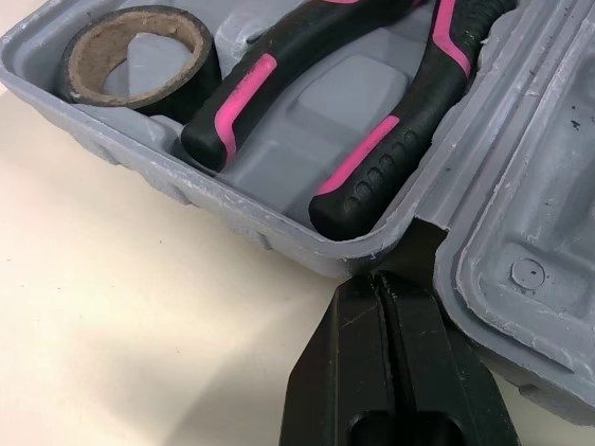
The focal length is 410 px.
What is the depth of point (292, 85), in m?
0.116
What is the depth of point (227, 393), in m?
0.099
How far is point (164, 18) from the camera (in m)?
0.118
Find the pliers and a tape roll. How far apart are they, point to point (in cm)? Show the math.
Pliers: pixel (350, 201), depth ≈ 8.7 cm
Tape roll: pixel (96, 50), depth ≈ 11.6 cm
Gap across the image ≈ 8.5 cm
Depth gap = 11.6 - 8.7 = 2.9 cm
Distance = √(gap across the image² + depth gap²) = √(8.5² + 2.9²) = 9.0 cm
